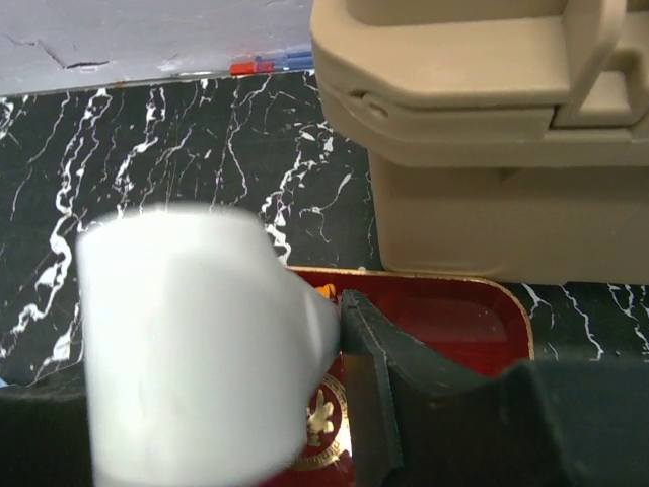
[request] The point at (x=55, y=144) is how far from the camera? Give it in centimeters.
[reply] 38.5 cm
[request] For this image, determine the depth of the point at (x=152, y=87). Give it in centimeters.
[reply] 40.5 cm
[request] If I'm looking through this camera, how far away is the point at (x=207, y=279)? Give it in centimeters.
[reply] 7.7 cm
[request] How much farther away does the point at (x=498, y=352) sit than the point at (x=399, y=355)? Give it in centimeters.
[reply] 17.0 cm
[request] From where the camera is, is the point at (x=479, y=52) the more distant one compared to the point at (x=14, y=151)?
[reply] no
